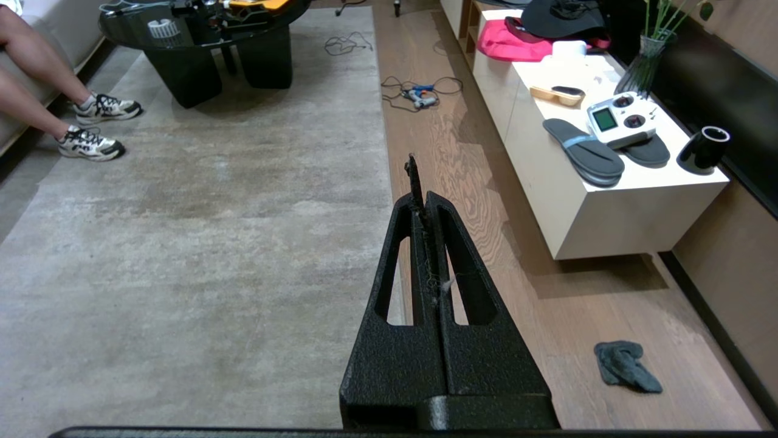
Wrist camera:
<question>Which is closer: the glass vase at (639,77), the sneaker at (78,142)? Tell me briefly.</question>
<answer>The glass vase, by the look of it.</answer>
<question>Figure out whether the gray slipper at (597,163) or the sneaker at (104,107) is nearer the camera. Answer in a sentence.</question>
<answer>The gray slipper is nearer.</answer>
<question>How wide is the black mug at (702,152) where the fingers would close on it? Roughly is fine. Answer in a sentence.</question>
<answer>That'd be about 9 centimeters.</answer>
